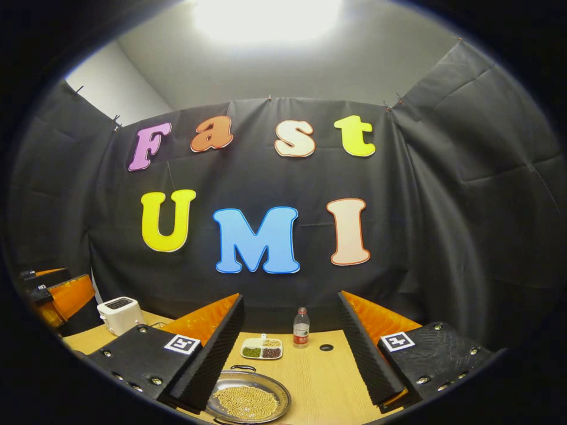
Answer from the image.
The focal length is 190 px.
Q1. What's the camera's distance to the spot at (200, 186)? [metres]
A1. About 0.761 metres from the camera.

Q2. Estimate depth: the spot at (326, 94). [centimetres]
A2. About 165.4 centimetres.

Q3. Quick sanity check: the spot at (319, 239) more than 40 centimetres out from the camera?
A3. Yes.

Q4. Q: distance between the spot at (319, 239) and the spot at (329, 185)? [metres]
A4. ~0.246 metres

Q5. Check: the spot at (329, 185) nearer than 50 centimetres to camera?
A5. No.

